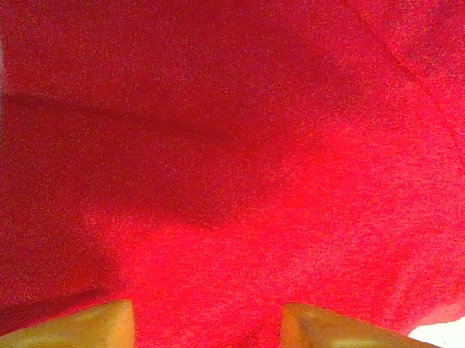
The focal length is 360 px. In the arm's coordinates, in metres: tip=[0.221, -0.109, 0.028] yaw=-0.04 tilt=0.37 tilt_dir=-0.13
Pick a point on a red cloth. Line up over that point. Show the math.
Red cloth: pixel (233, 142)
Where the gripper would land: (186, 277)
Offset right in the picture ≈ 0.013 m
Offset up in the picture ≈ 0.041 m
Picture right, in the arm's axes = (cos(yaw), sin(yaw)) = (cos(-0.04), sin(-0.04)) = (0.999, -0.040)
Picture up, in the arm's axes = (-sin(yaw), cos(yaw)) = (0.040, 0.999)
Move = offset right * picture right + offset up * picture up = 0.013 * (0.999, -0.040) + 0.041 * (0.040, 0.999) = (0.015, 0.040) m
New position = tip + move = (0.221, -0.109) + (0.015, 0.040) = (0.236, -0.069) m
Length of the move = sqrt(0.015^2 + 0.040^2) = 0.043 m
Lined up to begin with (within 0.02 m)? 0.043 >= 0.02, so no
